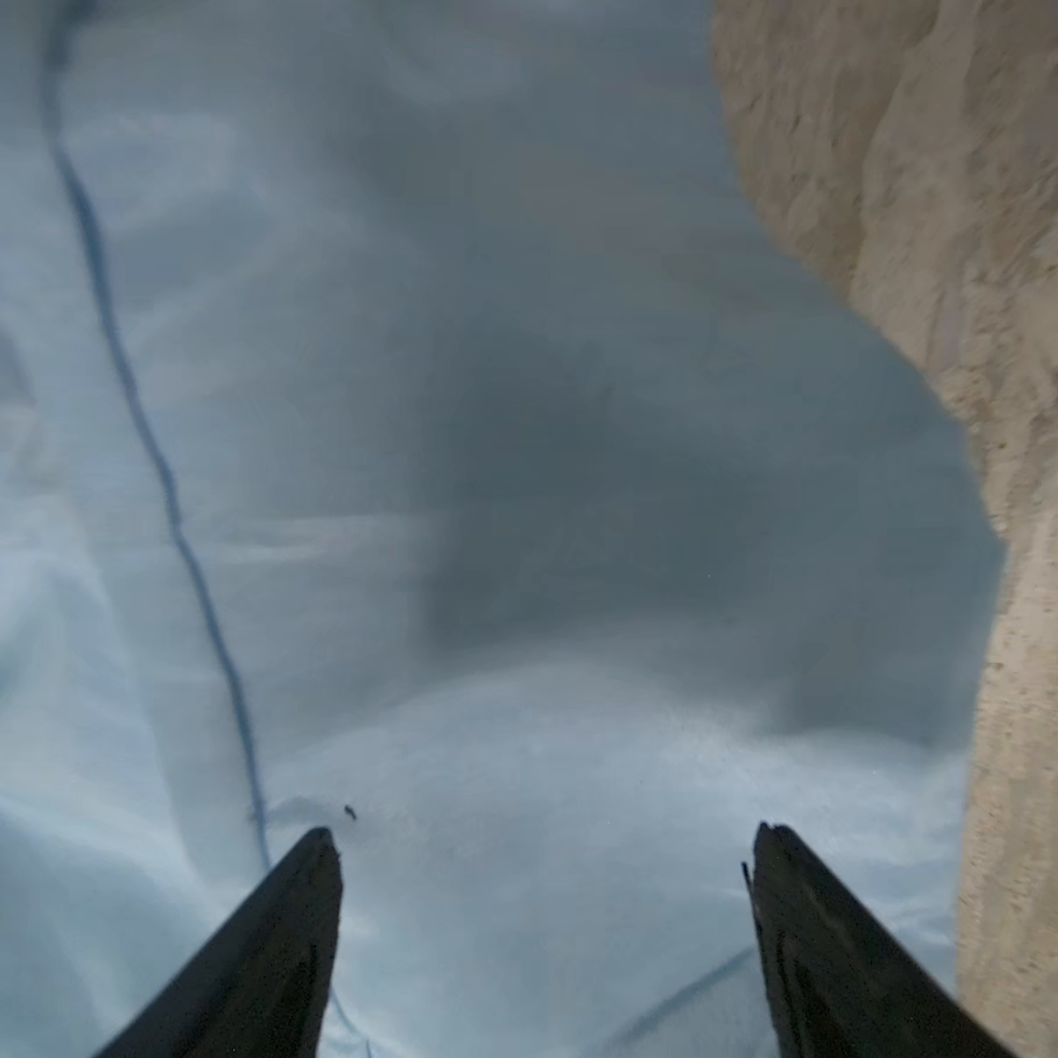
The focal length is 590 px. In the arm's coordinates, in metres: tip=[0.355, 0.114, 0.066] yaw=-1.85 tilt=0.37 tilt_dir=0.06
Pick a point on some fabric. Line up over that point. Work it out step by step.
Fabric: at (287, 435)
Spot straight below the gripper: (566, 700)
Error right in the picture ~ -0.070 m
Error up in the picture ~ 0.064 m
Picture right, in the arm's axes = (cos(yaw), sin(yaw)) = (cos(-1.85), sin(-1.85)) = (-0.276, -0.961)
Picture up, in the arm's axes = (-sin(yaw), cos(yaw)) = (0.961, -0.276)
Move = error right * picture right + error up * picture up = -0.070 * (-0.276, -0.961) + 0.064 * (0.961, -0.276) = (0.081, 0.050) m
Target = tip + move = (0.355, 0.114) + (0.081, 0.050) = (0.436, 0.164) m
Distance to move = sqrt(0.081**2 + 0.050**2) = 0.095 m
Lined up to begin with (within 0.02 m)? 0.095 >= 0.02, so no
